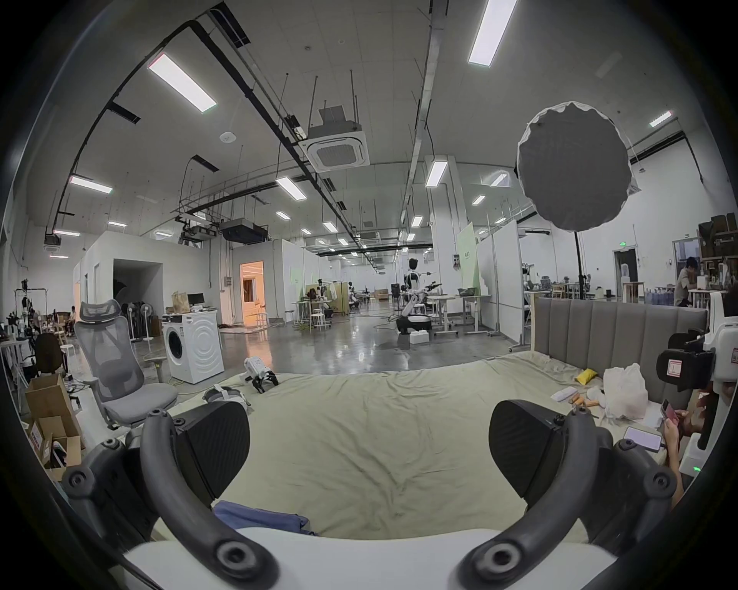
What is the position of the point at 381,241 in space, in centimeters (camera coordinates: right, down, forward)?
(45.3, -209.3, 818.8)

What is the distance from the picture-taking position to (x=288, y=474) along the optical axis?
435 mm

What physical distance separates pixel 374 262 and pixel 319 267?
2016 millimetres

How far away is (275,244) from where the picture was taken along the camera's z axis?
7.030m

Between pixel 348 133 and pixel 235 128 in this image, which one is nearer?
pixel 348 133

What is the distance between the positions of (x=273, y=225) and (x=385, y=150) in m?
4.836

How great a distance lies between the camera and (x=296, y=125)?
412.2cm

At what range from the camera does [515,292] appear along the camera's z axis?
2.668 metres

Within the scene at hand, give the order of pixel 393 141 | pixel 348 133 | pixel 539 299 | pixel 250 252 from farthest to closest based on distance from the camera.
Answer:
pixel 250 252 > pixel 393 141 > pixel 348 133 > pixel 539 299

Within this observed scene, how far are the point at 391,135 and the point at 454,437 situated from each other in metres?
6.508

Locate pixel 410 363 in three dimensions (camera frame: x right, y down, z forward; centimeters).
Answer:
(53.4, 89.3, 271.7)

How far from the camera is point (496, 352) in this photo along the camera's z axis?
101.66 inches

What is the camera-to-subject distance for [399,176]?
6.869 metres

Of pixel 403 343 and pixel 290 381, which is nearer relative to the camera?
pixel 290 381

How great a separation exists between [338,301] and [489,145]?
7189mm

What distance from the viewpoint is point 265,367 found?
1.085m

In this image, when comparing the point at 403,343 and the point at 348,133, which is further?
the point at 403,343

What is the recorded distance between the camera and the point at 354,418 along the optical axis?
2.435ft

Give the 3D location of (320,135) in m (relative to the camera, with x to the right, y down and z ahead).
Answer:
(-0.747, -2.449, 2.693)

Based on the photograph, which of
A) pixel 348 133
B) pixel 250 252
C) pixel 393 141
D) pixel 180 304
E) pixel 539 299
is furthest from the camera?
pixel 250 252

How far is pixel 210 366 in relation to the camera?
218.3cm

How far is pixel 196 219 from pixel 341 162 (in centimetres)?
547.1

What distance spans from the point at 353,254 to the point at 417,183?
3418mm
